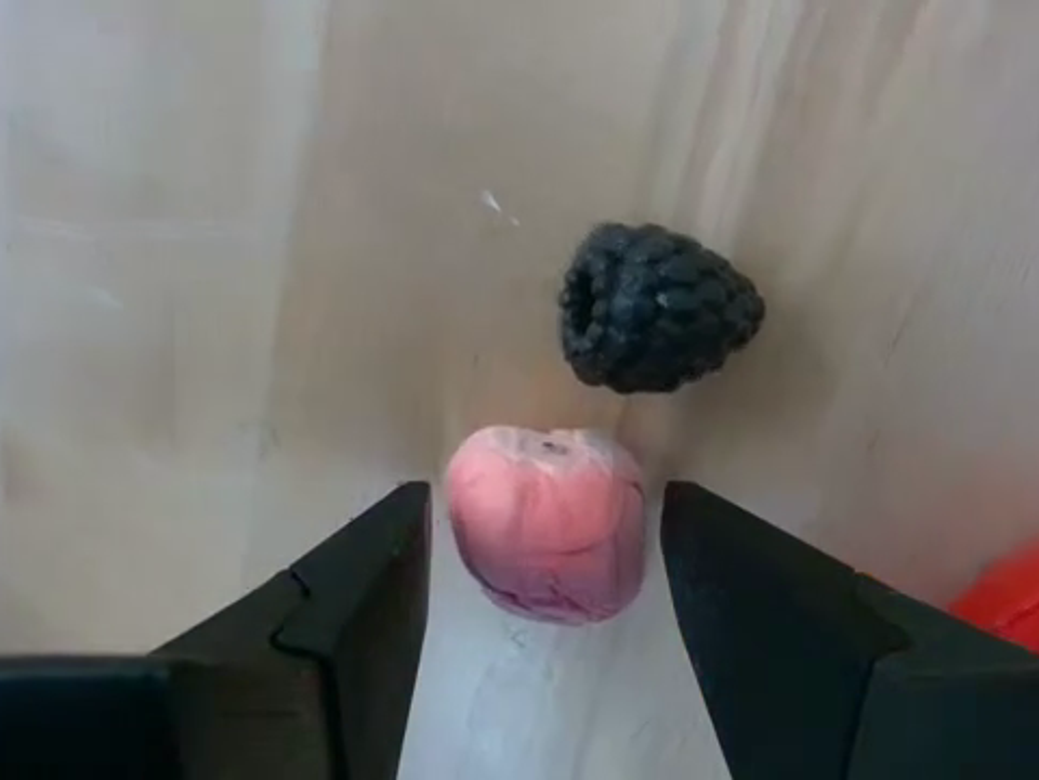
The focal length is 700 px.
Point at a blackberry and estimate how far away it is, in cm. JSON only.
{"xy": [661, 310], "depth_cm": 9.0}
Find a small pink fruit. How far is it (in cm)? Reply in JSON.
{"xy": [546, 508], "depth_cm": 9.8}
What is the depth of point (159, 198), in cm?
10.6
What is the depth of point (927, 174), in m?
0.098
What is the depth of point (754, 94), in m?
0.096
